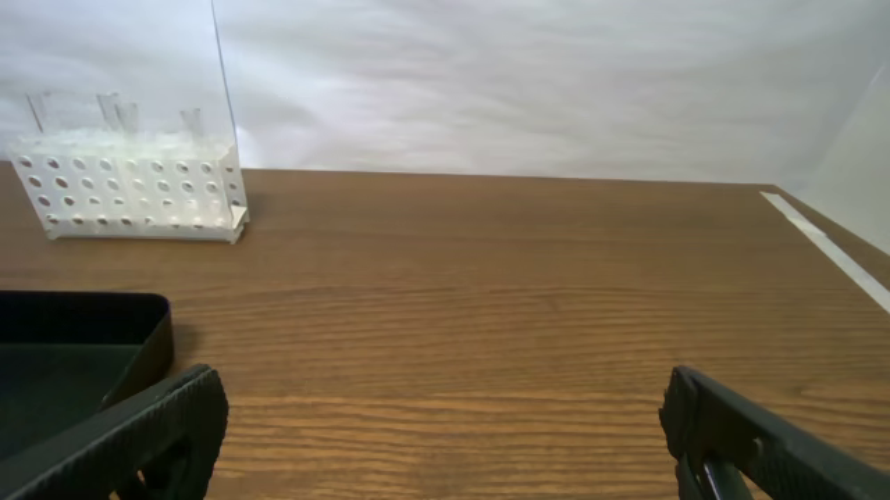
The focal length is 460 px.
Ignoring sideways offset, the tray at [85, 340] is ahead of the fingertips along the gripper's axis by 147 millimeters.
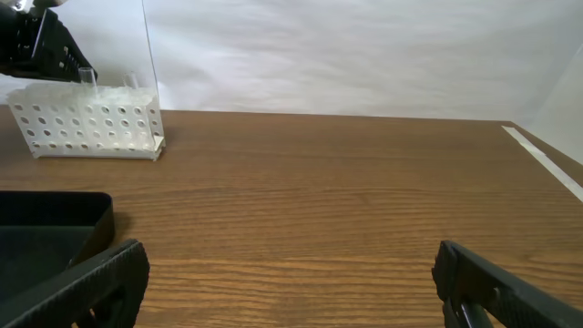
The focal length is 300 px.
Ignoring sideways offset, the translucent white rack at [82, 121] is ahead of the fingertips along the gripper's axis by 290 millimeters.
